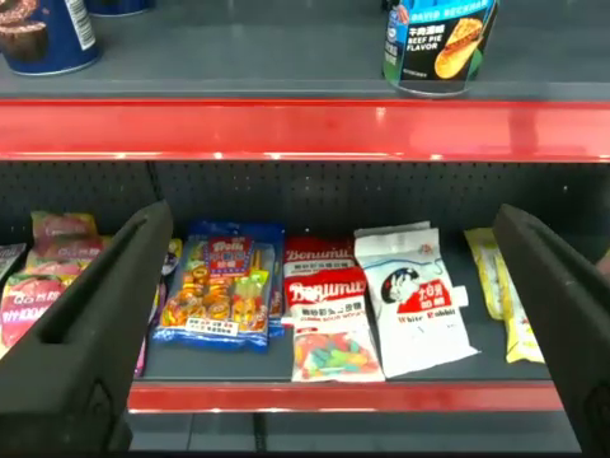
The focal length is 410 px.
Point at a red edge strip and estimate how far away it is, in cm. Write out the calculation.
Position in the image: (131, 129)
Opposite edges: (327, 159), (328, 100)
Apparent size = √((328 − 327)² + (159 − 100)²) = 59 px
Real size ≈ 3.9 cm
Depth = focal length × real size ÷ apparent size = 410 × 3.9 ÷ 59 = 27.1 cm
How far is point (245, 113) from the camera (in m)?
0.270
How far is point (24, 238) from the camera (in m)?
0.764
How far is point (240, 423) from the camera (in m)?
0.882
